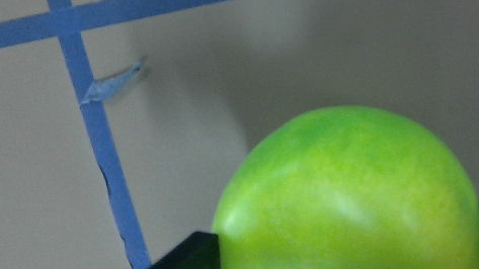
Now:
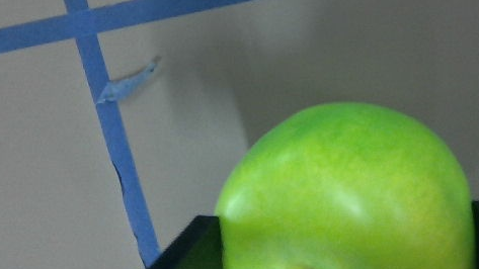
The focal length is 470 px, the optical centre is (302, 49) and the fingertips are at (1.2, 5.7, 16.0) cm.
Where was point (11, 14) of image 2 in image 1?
out of view
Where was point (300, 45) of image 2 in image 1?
[293, 43]
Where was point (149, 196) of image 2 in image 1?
[136, 198]
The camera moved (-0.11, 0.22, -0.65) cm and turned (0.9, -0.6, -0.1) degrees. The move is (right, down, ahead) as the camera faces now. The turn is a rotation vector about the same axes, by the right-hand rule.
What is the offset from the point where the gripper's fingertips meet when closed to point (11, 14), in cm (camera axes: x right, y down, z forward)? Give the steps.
Match in image 1: out of view, so can't triangulate
Depth: about 18.6 cm
Right of the camera = (x - centre x) * depth / focal length = (11 - 302) * 18.6 / 470 = -11.5 cm
Down from the camera = (y - centre y) * depth / focal length = (14 - 49) * 18.6 / 470 = -1.4 cm
Offset = (right, down, depth) - fingertips = (-11.5, -1.4, 18.6) - (1.2, 5.7, 16.0) = (-12.7, -7.1, 2.6) cm
Between the fingers? no
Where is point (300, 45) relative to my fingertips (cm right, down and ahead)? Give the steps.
Match in image 1: (293, 43)
Lens distortion: small
Without the rotation = (293, 43) rotated by (-0.9, 0.6, 0.1) degrees = (298, 50)
Shift in y = 50 - 45 = 5 px, too small to triangulate
Depth: about 17.6 cm
Right of the camera = (x - centre x) * depth / focal length = (300 - 302) * 17.6 / 470 = -0.1 cm
Down from the camera = (y - centre y) * depth / focal length = (45 - 49) * 17.6 / 470 = -0.1 cm
Offset = (right, down, depth) - fingertips = (-0.1, -0.1, 17.6) - (1.2, 5.7, 16.0) = (-1.3, -5.8, 1.6) cm
Between the fingers? no
